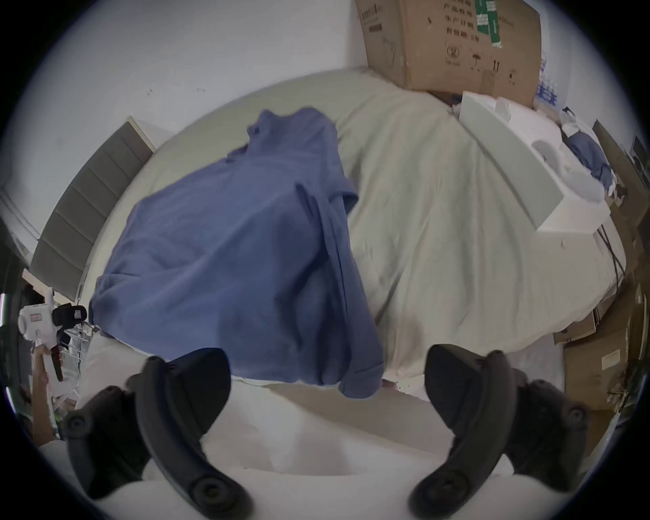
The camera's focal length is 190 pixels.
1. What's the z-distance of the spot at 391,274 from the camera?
6.0 in
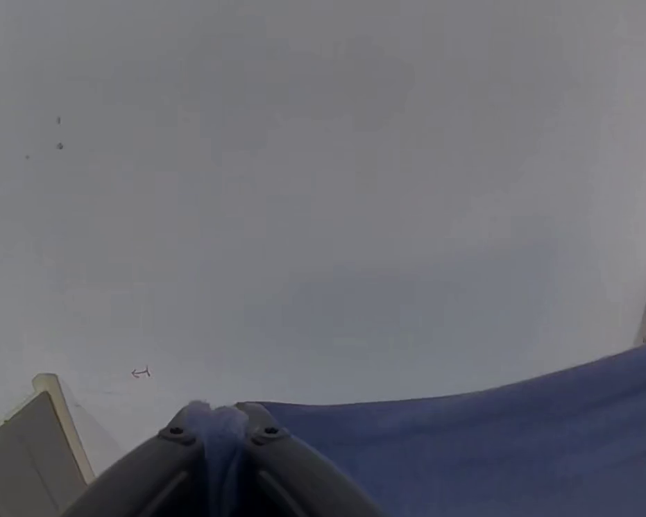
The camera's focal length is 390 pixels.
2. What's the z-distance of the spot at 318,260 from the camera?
30.1 in
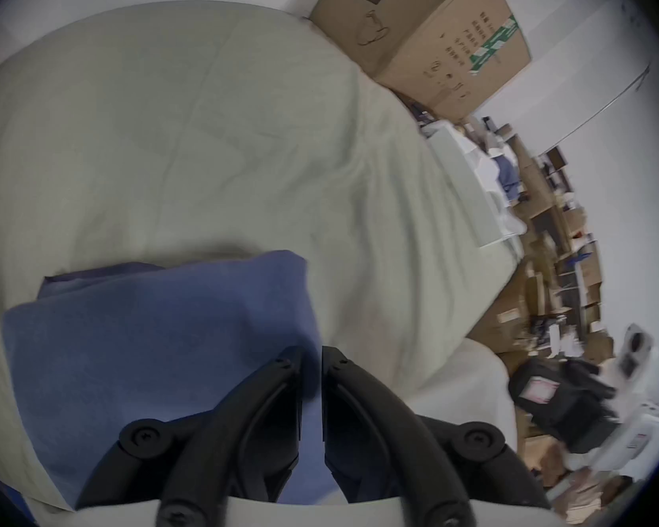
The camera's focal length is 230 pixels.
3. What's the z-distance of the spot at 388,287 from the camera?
9.1 in
